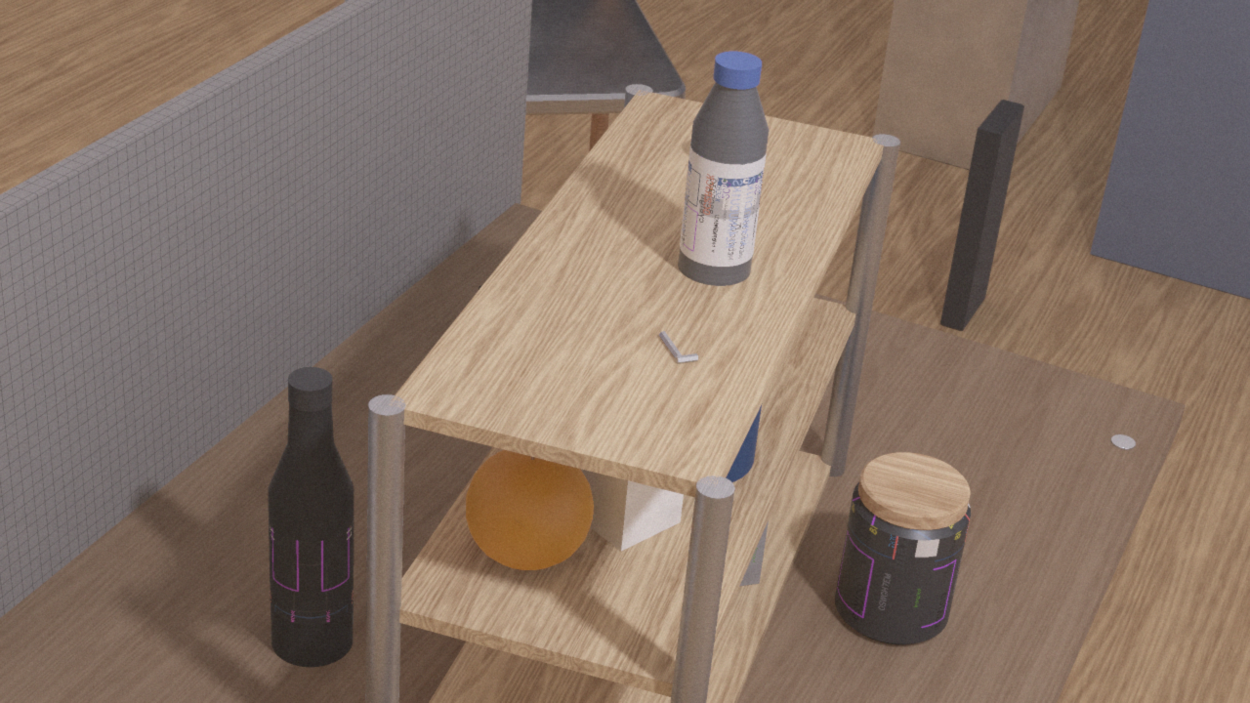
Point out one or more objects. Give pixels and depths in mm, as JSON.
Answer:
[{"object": "hex key", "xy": [676, 351], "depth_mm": 1219}, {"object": "bottle", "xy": [311, 532], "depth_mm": 1353}]

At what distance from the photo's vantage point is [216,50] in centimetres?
379.3

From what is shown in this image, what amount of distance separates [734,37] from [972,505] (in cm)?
252.2

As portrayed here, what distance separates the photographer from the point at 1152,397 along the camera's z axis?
1.82 m

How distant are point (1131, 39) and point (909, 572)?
9.929 feet

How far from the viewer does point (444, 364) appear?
1.19 meters

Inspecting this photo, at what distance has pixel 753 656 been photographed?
1.45m

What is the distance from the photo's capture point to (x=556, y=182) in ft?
11.25

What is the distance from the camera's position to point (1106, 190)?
3.28m

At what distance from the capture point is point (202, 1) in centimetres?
399.3

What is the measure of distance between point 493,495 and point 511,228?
0.81 meters

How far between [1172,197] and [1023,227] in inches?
11.04

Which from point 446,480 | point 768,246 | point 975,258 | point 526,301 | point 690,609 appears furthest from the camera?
point 975,258

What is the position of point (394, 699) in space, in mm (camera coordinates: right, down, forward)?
(-150, 226, 1264)

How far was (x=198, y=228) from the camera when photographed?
152.5cm

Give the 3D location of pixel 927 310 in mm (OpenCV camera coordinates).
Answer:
(489, -67, 3148)

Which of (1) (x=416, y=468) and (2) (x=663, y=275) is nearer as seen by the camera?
(2) (x=663, y=275)

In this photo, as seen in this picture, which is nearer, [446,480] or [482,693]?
[482,693]
